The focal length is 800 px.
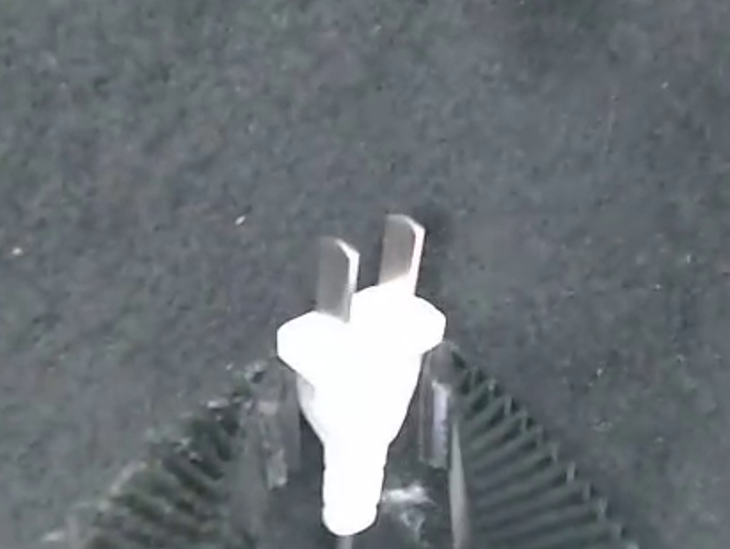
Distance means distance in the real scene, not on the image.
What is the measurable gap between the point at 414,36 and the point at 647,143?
4.3 cm

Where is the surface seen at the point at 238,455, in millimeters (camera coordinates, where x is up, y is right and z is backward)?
(-23, -16, -104)

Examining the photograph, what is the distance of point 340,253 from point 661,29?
0.205ft

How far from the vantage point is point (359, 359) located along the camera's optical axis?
11.6 cm

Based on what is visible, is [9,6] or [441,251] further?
[441,251]

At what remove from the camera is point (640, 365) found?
141mm

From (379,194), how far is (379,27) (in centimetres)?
2.5

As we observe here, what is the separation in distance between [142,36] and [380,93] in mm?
35

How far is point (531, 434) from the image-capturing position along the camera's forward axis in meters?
0.107

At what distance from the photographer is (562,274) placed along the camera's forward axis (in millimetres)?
134

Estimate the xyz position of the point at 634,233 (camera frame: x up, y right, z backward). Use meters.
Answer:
(0.007, 0.045, -0.135)

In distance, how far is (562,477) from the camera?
0.099m

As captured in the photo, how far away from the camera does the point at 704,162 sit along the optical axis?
134mm

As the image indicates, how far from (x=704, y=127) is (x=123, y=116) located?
3.62 inches

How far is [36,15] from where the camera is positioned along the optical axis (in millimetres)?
109

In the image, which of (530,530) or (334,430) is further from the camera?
(334,430)

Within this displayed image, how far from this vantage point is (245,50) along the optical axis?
0.378 ft

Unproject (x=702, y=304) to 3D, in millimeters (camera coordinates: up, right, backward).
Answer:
(-5, 59, -141)

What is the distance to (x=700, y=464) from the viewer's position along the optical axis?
0.489ft

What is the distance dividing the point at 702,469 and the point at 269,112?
0.102 metres
